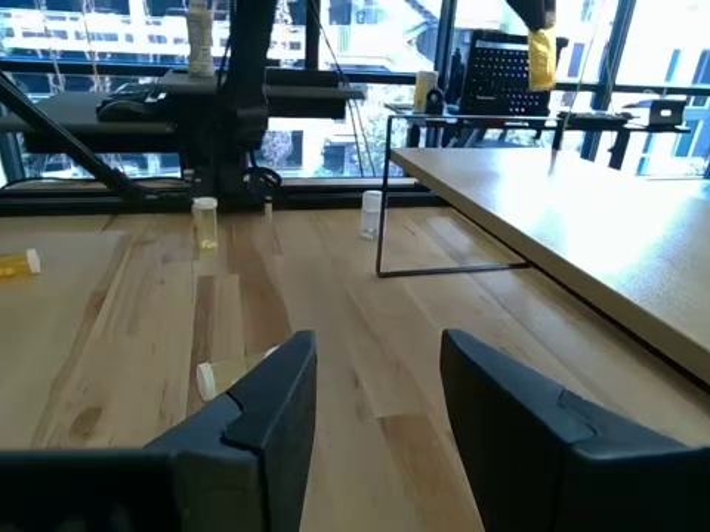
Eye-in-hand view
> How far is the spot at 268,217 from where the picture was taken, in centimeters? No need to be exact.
70 cm
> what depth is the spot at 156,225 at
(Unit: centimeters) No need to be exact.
65 cm
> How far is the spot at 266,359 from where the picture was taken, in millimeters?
88 mm
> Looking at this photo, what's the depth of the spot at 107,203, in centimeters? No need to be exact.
68 cm
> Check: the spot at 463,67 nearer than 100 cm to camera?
No
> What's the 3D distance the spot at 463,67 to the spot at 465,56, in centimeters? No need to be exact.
5 cm
